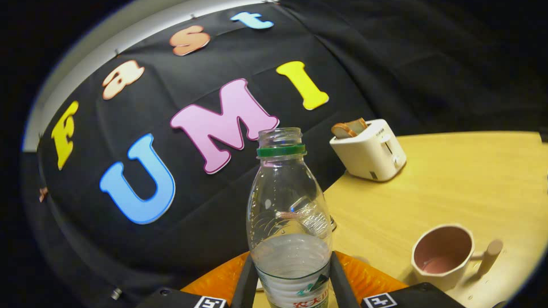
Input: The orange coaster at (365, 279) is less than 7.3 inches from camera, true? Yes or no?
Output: Yes
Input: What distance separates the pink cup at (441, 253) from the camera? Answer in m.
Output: 0.130 metres
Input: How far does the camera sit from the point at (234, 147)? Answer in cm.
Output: 66.3 centimetres
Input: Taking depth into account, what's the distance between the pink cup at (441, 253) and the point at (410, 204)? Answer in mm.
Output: 191 millimetres
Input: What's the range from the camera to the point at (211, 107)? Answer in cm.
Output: 66.7 centimetres
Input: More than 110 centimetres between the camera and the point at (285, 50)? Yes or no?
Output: No
